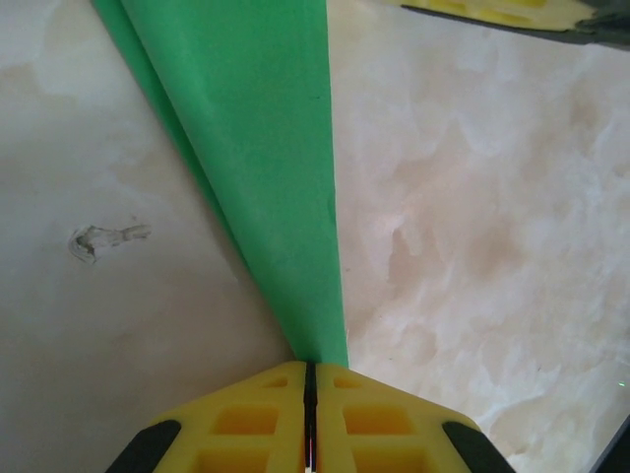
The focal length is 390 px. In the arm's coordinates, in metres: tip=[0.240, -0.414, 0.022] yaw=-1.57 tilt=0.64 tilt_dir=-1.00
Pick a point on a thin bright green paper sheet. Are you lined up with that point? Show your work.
Thin bright green paper sheet: at (232, 74)
Going straight down, the gripper lands at: (299, 372)
Error right in the picture ~ -0.018 m
Error up in the picture ~ 0.070 m
Picture right, in the arm's axes = (cos(yaw), sin(yaw)) = (cos(-1.57), sin(-1.57)) = (0.001, -1.000)
Picture up, in the arm's axes = (-sin(yaw), cos(yaw)) = (1.000, 0.001)
Move = error right * picture right + error up * picture up = -0.018 * (0.001, -1.000) + 0.070 * (1.000, 0.001) = (0.070, 0.018) m
Goal = tip + move = (0.240, -0.414) + (0.070, 0.018) = (0.310, -0.396) m
Distance to move = sqrt(0.070**2 + 0.018**2) = 0.072 m
Lined up (within 0.02 m)? 0.072 >= 0.02, so no
